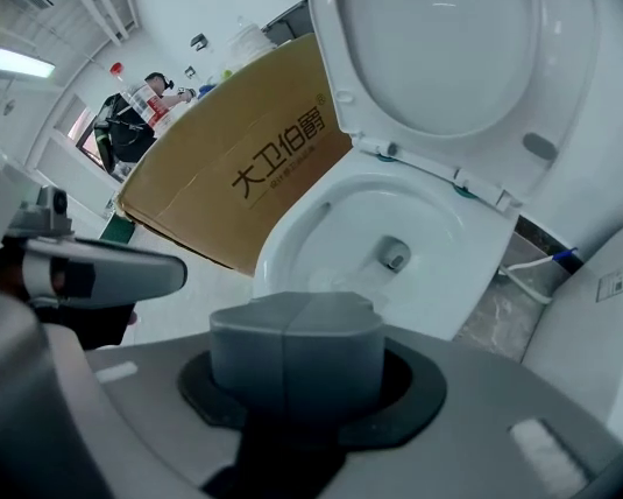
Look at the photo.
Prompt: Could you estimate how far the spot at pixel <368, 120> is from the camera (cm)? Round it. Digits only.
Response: 26

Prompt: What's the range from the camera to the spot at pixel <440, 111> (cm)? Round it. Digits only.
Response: 16

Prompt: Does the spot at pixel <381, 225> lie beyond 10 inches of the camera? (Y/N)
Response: Y

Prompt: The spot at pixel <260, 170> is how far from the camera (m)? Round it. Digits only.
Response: 0.45

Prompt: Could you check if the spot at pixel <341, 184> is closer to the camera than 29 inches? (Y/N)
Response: Y

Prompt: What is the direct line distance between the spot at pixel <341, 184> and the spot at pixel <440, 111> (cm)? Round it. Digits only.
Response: 22

